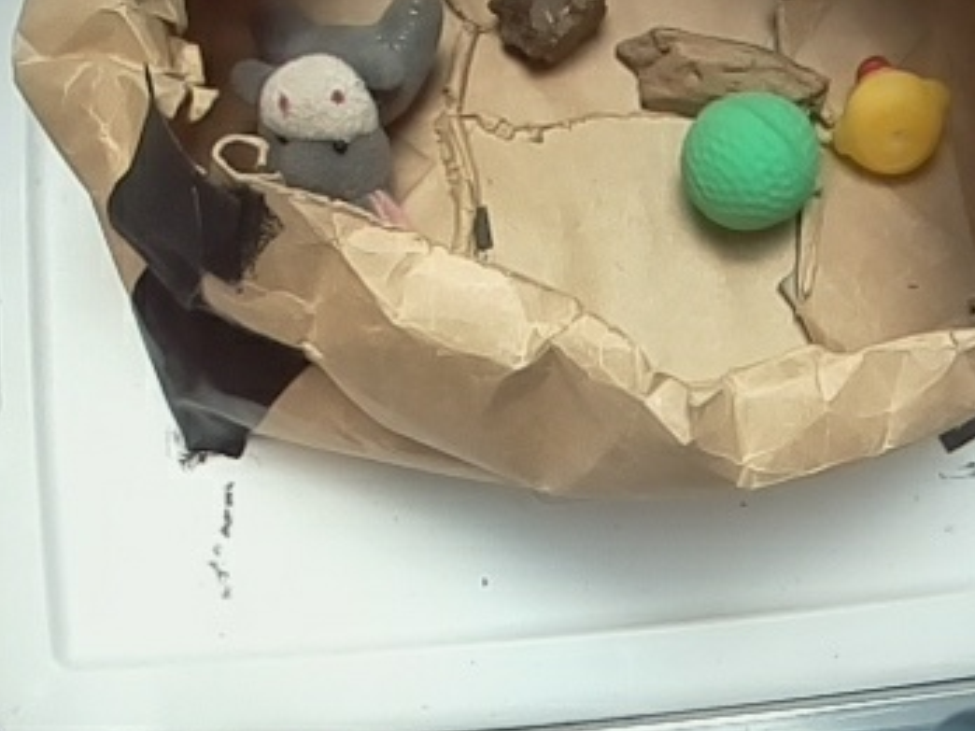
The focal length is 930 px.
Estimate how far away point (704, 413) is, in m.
0.193
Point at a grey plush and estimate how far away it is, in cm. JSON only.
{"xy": [334, 85], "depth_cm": 25.8}
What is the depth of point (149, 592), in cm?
28.6
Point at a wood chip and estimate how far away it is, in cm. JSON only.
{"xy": [718, 68], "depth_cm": 28.3}
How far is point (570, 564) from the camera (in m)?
0.286
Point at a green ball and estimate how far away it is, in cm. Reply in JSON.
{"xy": [755, 163], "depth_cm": 26.6}
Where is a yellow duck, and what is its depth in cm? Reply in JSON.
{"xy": [892, 116], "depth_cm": 27.1}
